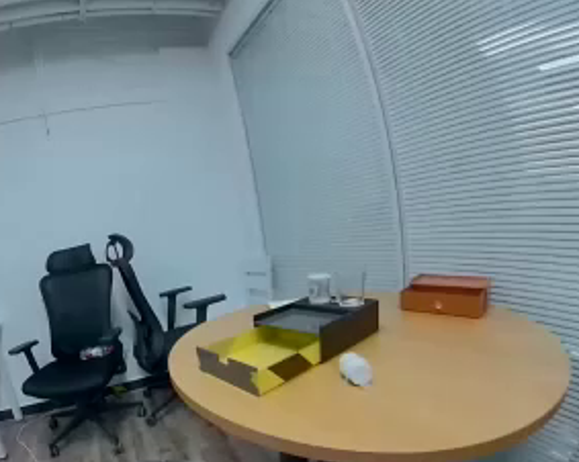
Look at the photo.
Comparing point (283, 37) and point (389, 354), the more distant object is point (283, 37).
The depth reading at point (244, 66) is 2.24 m.
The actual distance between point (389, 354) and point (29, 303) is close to 2.08 m.
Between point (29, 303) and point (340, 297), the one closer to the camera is point (340, 297).
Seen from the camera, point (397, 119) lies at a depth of 1.35 m.
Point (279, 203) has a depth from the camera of 2.12 m.
